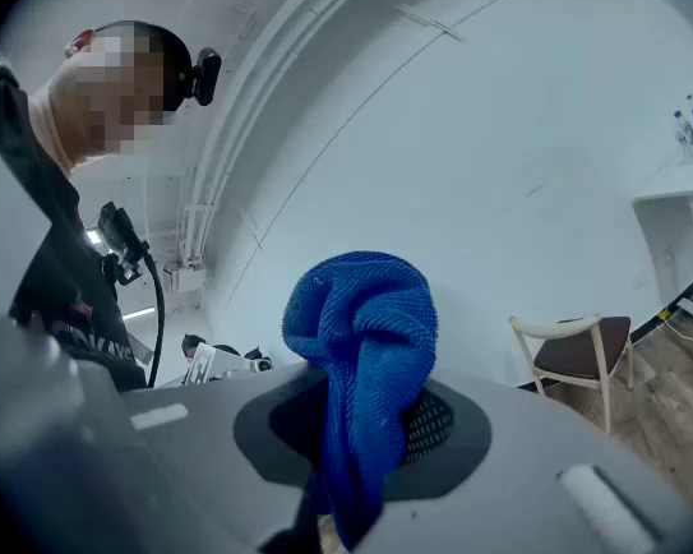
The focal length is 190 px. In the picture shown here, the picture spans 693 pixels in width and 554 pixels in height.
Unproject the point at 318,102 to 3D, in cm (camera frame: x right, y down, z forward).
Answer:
(-25.5, -135.4, 119.6)

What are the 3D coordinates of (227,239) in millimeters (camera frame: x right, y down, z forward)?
(-1728, -524, 2592)

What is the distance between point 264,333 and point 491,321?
2.632 metres

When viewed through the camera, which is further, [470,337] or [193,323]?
[193,323]

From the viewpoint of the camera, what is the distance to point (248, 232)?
2163 mm

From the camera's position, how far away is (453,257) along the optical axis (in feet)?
3.153

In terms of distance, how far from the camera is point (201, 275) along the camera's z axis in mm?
3349

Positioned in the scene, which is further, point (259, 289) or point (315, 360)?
point (259, 289)

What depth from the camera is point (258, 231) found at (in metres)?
2.027

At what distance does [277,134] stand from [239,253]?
5.136ft

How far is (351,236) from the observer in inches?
52.59

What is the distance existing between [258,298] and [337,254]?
149.5cm

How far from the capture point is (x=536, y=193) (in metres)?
0.620

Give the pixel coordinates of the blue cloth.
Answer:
(357, 378)

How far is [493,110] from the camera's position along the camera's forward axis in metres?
0.611

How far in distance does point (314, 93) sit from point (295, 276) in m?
1.601

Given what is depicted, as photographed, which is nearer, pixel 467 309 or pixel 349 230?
pixel 467 309

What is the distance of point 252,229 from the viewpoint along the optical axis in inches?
82.23
